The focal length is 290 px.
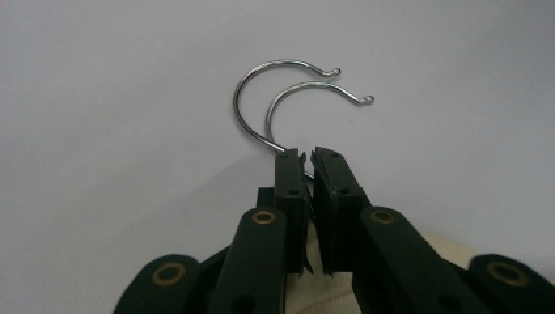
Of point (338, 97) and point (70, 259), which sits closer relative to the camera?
point (70, 259)

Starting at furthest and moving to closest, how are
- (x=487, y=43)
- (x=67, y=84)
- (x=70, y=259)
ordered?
(x=487, y=43), (x=67, y=84), (x=70, y=259)

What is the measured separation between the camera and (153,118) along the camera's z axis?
0.12m

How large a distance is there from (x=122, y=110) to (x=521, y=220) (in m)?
0.17

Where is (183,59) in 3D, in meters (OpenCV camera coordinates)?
(-0.044, -0.046, 0.132)

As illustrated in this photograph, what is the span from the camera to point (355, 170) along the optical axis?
118 millimetres

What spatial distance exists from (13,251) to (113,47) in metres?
0.09

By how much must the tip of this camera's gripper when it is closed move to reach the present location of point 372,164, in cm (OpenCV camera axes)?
(3.0, -0.4, 0.6)

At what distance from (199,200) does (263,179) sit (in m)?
0.03

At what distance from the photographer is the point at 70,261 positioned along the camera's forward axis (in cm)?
9.3

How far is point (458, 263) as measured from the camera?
0.09 meters

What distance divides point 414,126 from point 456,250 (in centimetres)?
5.9

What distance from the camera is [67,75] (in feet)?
0.40

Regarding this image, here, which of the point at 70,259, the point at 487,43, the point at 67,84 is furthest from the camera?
the point at 487,43

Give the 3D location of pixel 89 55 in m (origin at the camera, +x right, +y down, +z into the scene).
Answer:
(-0.085, -0.046, 0.128)

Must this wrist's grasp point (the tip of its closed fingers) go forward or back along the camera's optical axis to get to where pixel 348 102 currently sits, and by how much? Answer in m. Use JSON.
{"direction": "forward", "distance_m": 0.018}

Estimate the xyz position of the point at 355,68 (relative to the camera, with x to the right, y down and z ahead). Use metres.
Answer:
(0.039, -0.044, 0.141)

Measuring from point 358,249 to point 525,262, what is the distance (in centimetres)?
8.6

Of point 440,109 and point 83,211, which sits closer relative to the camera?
point 83,211

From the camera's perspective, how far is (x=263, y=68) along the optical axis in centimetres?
13.5

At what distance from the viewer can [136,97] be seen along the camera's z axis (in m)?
0.12

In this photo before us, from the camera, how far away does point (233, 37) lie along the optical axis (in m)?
0.14

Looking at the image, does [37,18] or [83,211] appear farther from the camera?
[37,18]

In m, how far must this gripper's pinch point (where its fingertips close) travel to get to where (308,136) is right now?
0.02

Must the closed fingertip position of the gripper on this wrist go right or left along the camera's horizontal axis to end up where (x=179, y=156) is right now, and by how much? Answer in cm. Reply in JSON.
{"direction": "left", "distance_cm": 4.8}

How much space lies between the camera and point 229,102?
125mm

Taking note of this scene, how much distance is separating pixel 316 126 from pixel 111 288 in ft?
0.32
